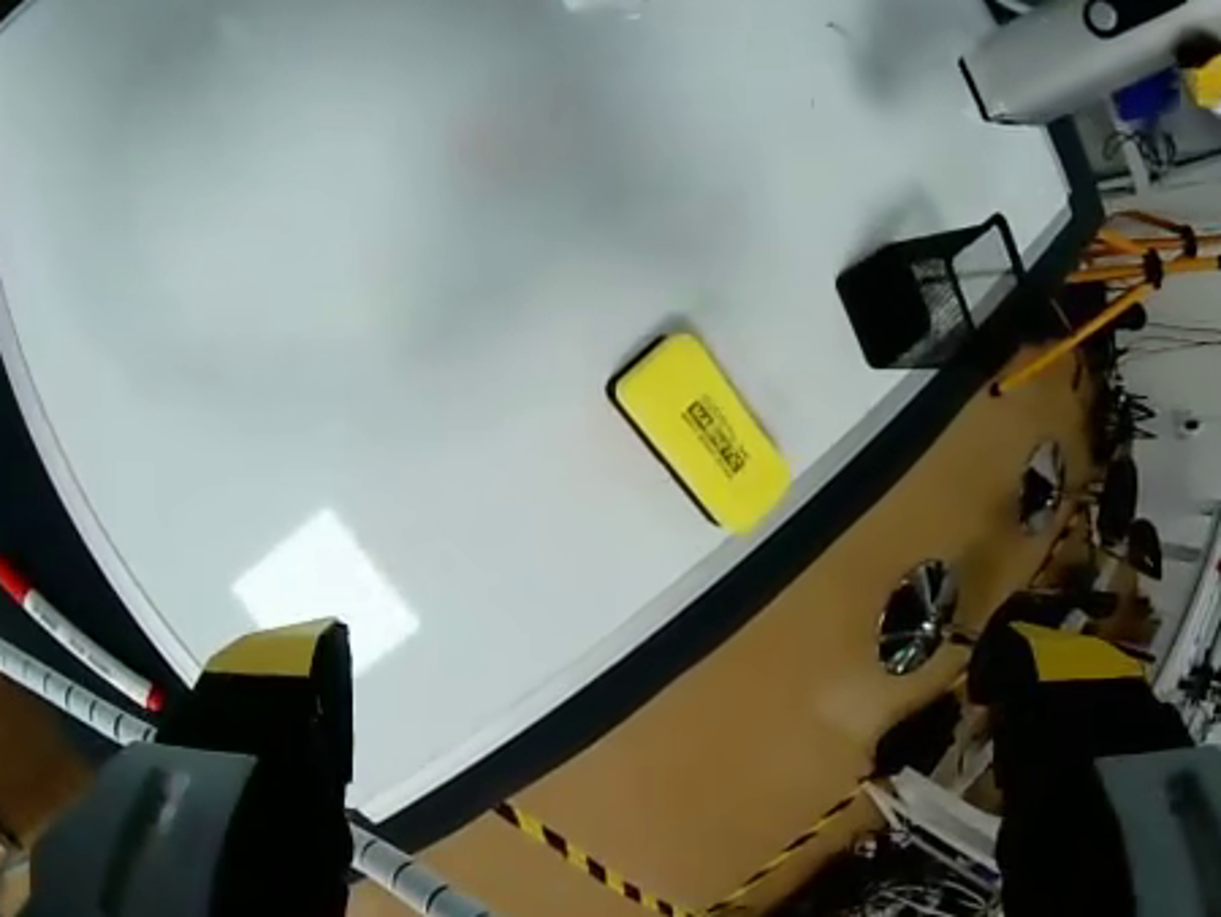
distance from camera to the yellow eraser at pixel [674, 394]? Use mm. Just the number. 285
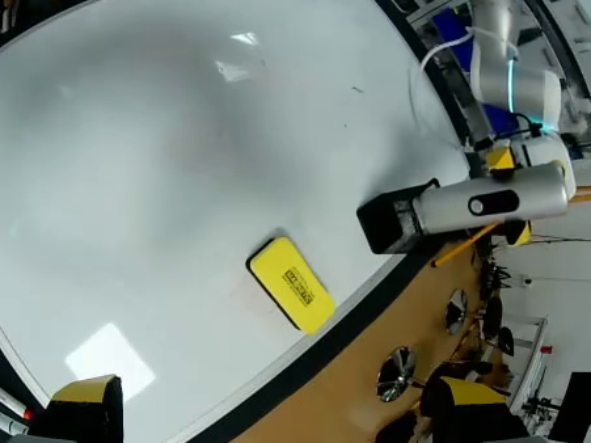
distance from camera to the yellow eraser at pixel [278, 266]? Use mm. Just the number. 285
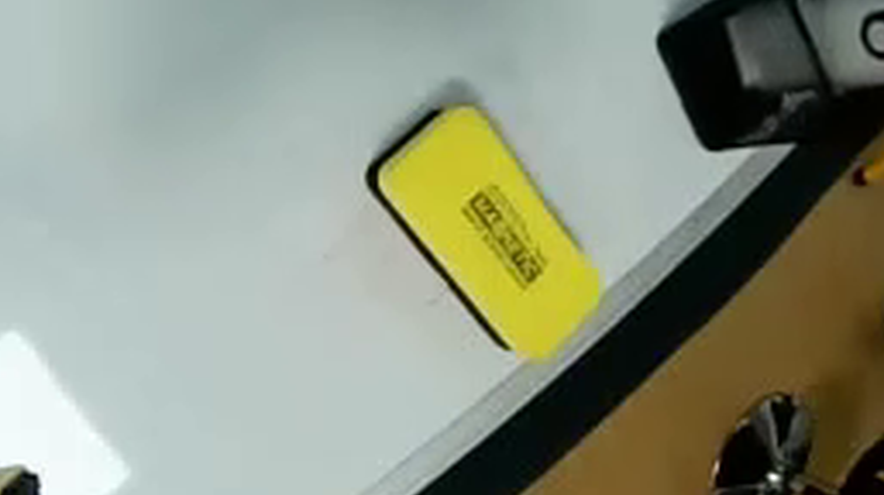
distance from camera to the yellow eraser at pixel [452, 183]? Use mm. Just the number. 285
